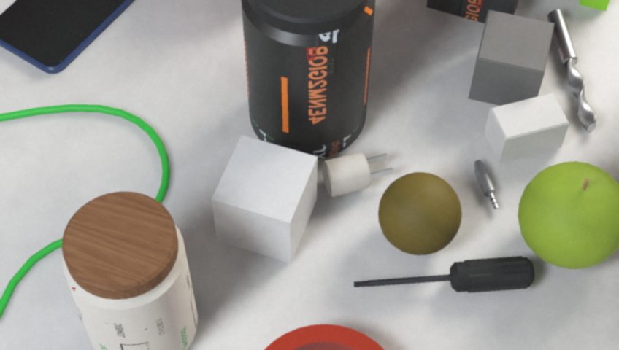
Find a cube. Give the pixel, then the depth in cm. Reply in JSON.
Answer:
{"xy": [510, 59], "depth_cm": 78.1}

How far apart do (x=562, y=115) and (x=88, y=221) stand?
0.351m

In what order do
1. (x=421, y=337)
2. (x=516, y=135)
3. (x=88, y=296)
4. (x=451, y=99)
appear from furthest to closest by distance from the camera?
(x=451, y=99) > (x=516, y=135) > (x=421, y=337) > (x=88, y=296)

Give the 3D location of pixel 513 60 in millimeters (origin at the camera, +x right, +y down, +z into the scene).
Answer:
(147, -83, 780)

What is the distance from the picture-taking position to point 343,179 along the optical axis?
756 mm

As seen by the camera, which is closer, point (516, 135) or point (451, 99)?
point (516, 135)

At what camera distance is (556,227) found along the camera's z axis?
2.288ft

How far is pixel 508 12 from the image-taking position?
2.770 ft

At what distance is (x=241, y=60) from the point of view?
84.3cm

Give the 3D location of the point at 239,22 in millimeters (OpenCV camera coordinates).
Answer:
(-56, -123, 865)

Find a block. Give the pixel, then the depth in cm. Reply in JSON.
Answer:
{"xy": [265, 198], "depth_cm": 70.9}

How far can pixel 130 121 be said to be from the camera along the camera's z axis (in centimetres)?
80.8

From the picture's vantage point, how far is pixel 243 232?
0.732 meters

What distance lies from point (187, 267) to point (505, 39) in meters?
0.302

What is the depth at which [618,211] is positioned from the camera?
70.1 centimetres

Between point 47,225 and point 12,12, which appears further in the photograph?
point 12,12

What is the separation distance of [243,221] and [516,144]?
0.679 ft

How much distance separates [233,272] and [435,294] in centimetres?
13.9

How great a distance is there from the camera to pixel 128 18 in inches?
34.10
